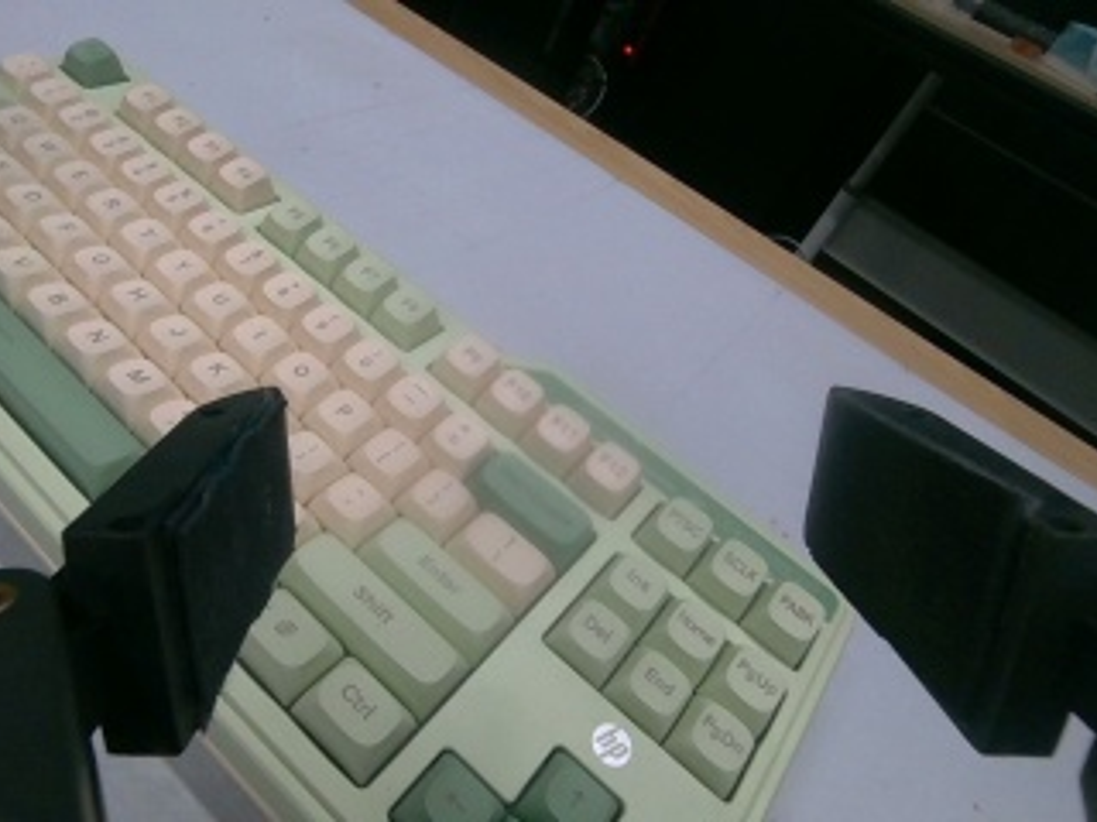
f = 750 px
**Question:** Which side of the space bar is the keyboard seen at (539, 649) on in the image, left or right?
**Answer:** Right

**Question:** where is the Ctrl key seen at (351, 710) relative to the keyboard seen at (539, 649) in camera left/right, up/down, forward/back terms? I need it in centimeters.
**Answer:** 4.2cm to the left, 0.4cm down, 2.9cm back

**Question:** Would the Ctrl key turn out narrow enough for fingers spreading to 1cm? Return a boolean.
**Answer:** False

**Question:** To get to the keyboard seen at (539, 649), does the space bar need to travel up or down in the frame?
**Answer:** Down

